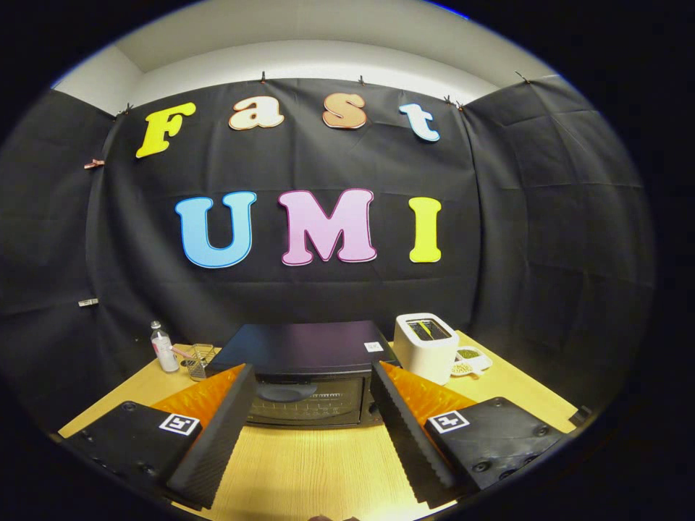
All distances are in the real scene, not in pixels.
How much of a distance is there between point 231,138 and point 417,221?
828mm

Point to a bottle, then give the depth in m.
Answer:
(163,348), 0.438 m

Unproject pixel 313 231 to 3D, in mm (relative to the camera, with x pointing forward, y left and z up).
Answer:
(826, 117, 117)

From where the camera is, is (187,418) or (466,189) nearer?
(187,418)

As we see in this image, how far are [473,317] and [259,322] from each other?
3.242 ft

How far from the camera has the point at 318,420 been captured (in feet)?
1.083

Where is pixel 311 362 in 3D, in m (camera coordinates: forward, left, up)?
(0.336, 0.051, -0.184)

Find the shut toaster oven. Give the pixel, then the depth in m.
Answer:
(305, 380), 0.302 m

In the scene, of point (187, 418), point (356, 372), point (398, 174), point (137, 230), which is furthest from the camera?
point (398, 174)

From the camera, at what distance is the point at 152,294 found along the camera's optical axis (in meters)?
0.646

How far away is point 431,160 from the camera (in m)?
0.952

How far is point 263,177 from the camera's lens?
769 millimetres

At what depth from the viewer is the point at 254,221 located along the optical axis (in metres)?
0.771

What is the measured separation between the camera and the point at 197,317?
0.710m

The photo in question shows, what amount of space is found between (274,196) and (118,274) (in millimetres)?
724

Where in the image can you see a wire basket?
[199, 360]

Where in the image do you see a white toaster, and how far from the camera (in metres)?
(426, 346), 0.452 metres

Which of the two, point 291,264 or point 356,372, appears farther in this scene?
point 291,264

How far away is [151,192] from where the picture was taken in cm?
64.5

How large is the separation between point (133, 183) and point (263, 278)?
730 mm

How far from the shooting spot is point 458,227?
38.78 inches

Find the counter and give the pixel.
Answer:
(312,462)
